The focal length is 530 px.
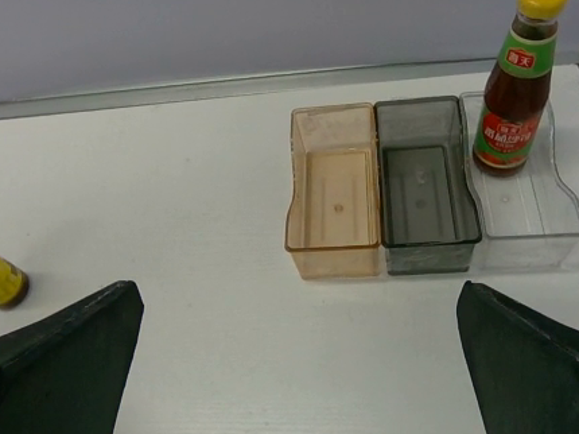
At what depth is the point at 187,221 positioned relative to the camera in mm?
554

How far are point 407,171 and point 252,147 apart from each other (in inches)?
6.79

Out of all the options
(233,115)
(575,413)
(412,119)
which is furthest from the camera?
(233,115)

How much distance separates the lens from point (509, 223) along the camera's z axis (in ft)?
1.61

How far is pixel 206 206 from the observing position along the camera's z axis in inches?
22.03

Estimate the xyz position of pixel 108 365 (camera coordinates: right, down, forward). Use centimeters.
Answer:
(-4.3, 3.5, 12.6)

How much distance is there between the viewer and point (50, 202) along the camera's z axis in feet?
1.97

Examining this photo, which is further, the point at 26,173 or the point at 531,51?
the point at 26,173

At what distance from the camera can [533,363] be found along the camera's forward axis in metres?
0.10

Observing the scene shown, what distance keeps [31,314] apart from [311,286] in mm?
280

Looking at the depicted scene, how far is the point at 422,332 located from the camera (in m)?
0.45

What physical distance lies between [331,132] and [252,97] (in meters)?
0.14

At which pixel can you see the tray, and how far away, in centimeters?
(335, 250), 43.8 centimeters

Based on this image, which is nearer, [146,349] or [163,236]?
[146,349]

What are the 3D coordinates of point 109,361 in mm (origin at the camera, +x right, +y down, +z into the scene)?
(-43, 35, 127)

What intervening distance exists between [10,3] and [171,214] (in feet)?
0.99

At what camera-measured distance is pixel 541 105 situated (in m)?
0.44

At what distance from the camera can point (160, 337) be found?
0.49 m
